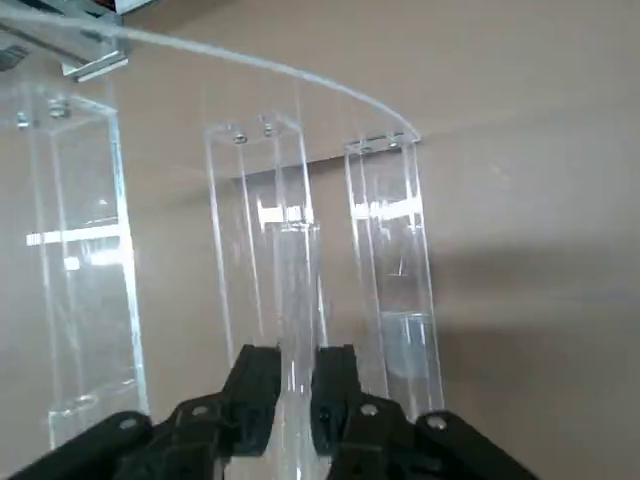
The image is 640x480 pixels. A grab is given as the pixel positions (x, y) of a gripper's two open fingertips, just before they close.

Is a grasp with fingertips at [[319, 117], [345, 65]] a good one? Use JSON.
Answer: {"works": false, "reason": "misses"}

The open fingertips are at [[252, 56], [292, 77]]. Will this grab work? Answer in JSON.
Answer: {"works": false, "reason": "slips"}

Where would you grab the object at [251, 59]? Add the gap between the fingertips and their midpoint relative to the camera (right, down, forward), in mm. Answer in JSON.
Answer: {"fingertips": [[264, 82], [274, 49]], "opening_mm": 27, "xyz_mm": [-43, -145, 313]}

